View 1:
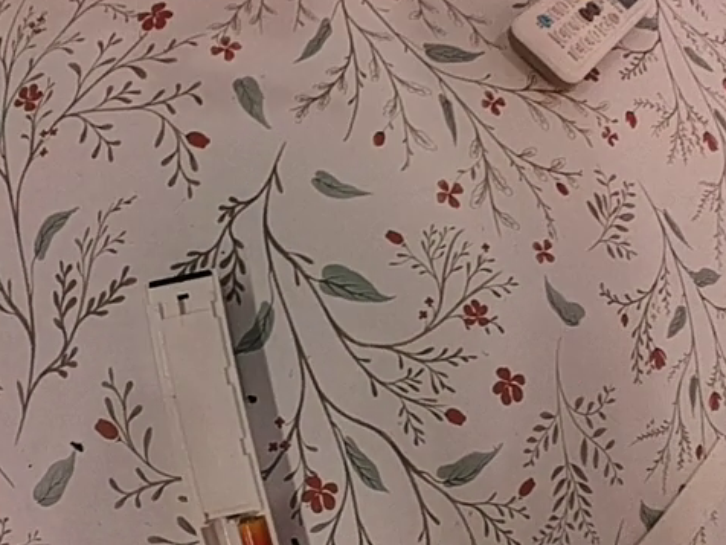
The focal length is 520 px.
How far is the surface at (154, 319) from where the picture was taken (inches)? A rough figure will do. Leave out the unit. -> 7
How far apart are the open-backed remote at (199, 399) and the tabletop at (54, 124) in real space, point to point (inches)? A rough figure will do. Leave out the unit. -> 6
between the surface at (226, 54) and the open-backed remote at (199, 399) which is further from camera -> surface at (226, 54)
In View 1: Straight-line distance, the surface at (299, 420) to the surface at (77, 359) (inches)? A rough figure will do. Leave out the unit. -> 4
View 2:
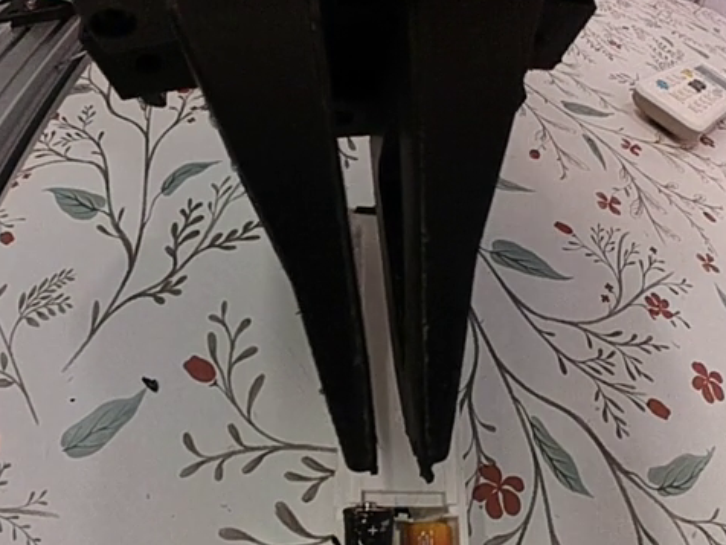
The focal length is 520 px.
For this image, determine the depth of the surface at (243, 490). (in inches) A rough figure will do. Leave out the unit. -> 5
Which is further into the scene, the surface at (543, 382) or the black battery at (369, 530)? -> surface at (543, 382)
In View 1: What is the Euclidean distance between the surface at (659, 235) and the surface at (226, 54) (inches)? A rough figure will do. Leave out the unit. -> 10
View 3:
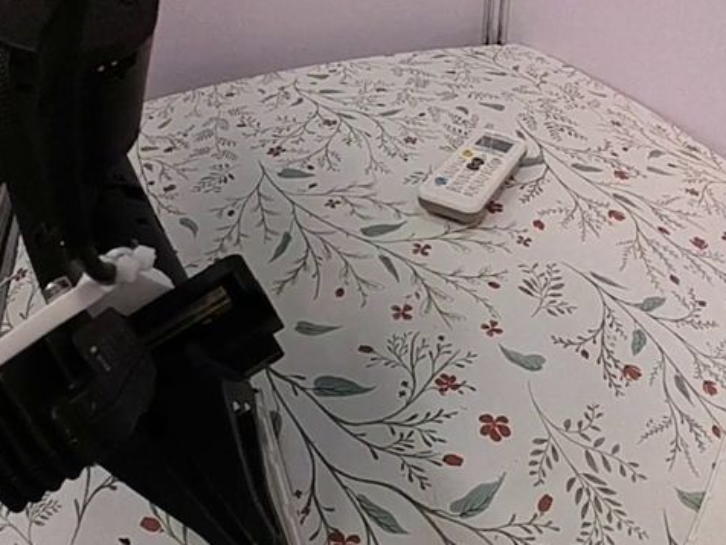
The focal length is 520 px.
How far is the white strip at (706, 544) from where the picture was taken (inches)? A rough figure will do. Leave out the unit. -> 7
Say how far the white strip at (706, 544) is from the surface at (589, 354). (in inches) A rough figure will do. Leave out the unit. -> 5
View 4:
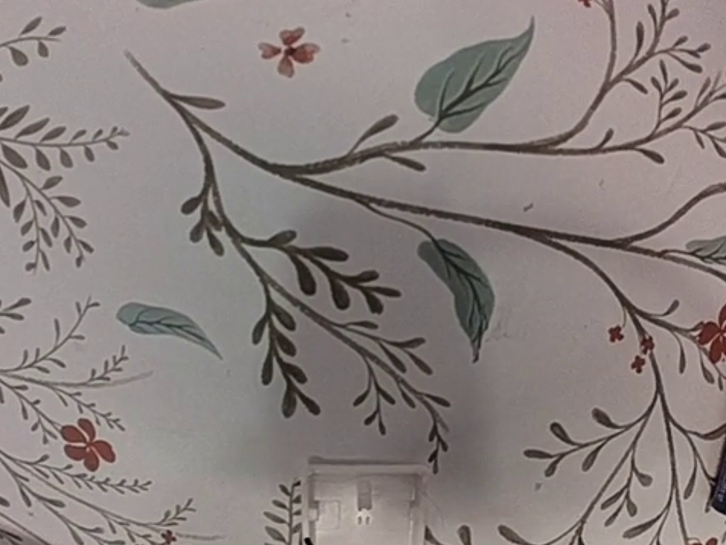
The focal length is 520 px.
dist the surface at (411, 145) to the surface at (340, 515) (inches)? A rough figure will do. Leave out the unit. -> 3
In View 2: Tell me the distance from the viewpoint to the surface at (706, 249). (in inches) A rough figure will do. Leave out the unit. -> 8
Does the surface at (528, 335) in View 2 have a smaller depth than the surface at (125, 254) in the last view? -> no
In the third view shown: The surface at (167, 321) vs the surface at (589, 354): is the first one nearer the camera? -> yes
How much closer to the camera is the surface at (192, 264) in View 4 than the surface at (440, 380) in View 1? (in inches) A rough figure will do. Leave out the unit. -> 4
